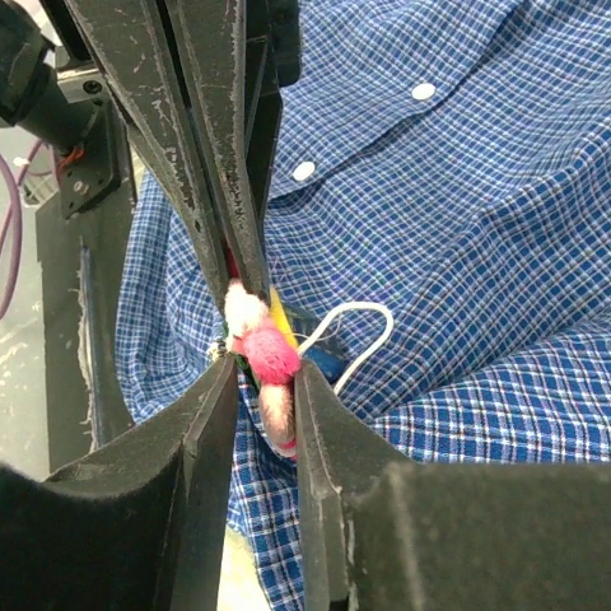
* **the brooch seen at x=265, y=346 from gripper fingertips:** 1.6cm.
